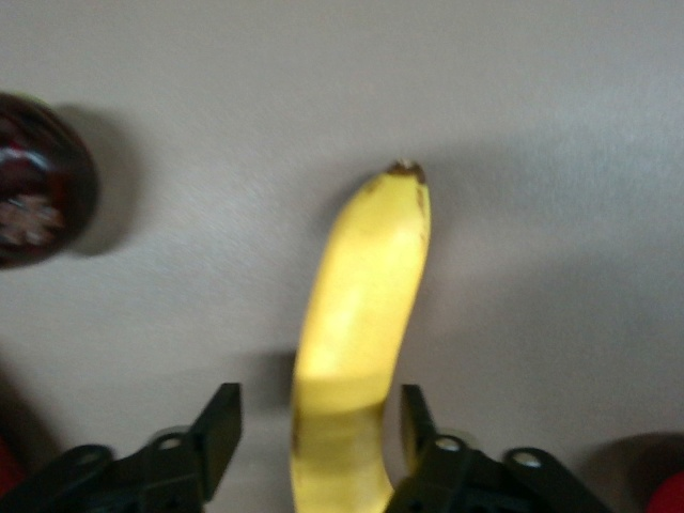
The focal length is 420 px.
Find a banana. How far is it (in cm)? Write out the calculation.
Position in the image: (367, 283)
Edge pixels: (301, 329), (399, 344)
Span in the image = sqrt((399 - 301)^2 + (344 - 329)^2) = 99 px
True span: about 3.6 cm
Distance = focal length * true span / span in the image = 420 * 3.6 / 99 = 15.3 cm
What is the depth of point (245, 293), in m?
0.176
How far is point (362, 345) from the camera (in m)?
0.141
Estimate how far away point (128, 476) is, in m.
0.107
